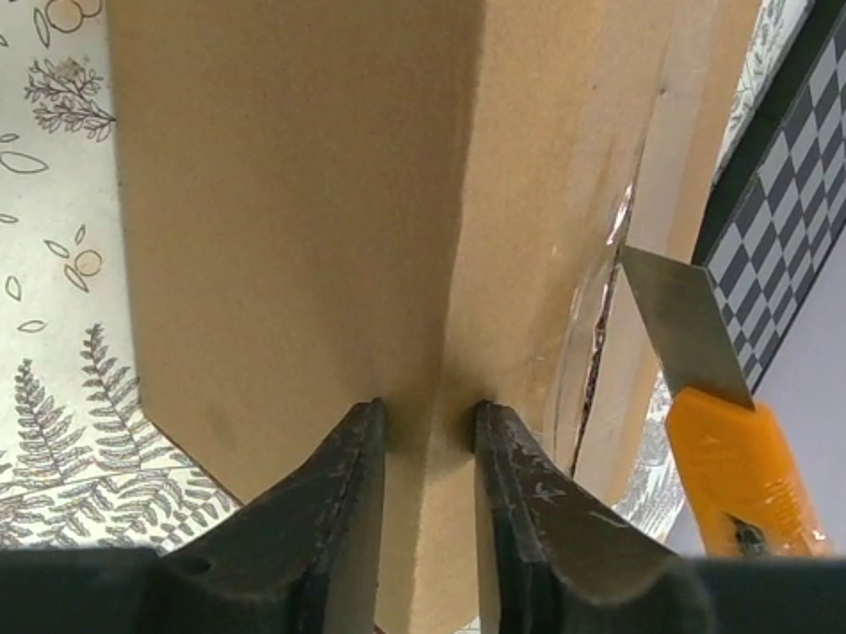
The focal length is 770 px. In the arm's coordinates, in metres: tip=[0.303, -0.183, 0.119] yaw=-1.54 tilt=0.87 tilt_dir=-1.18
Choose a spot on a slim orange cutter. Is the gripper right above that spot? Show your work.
Slim orange cutter: pixel (740, 474)
Spot straight below the gripper: (435, 417)
Offset right in the picture ≈ 0.035 m
Offset up in the picture ≈ -0.009 m
Picture right, in the arm's axes = (cos(yaw), sin(yaw)) = (cos(-1.54), sin(-1.54)) = (0.031, -1.000)
Picture up, in the arm's axes = (-sin(yaw), cos(yaw)) = (1.000, 0.031)
Move = offset right * picture right + offset up * picture up = 0.035 * (0.031, -1.000) + (-0.009) * (1.000, 0.031) = (-0.008, -0.035) m
Target = tip + move = (0.303, -0.183) + (-0.008, -0.035) = (0.295, -0.218) m
Distance to move = sqrt((-0.008)^2 + (-0.035)^2) = 0.036 m
Lined up (within 0.02 m)? 0.036 >= 0.02, so no
